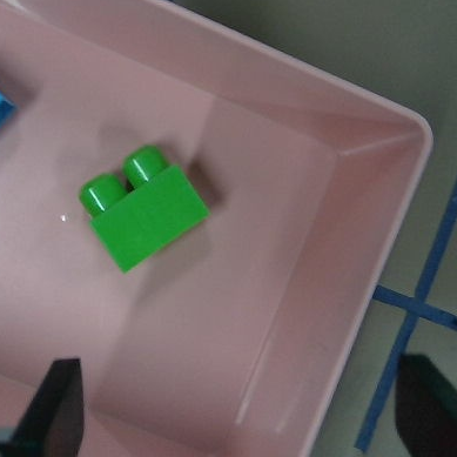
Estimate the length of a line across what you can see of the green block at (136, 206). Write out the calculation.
Actual size ≈ 6.2 cm
Endpoints: (97, 233), (184, 175)
Size in the image = √((184 - 97)² + (233 - 175)²) = 105 px
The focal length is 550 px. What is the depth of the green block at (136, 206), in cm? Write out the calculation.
Depth = focal length · actual size / size in the image = 550 · 6.2 / 105 = 32.5 cm
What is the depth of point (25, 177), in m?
0.35
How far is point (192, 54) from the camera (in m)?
0.31
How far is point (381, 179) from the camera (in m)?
0.30
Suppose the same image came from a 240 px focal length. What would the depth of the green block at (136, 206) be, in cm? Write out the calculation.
Depth = focal length · actual size / size in the image = 240 · 6.2 / 105 = 14.2 cm
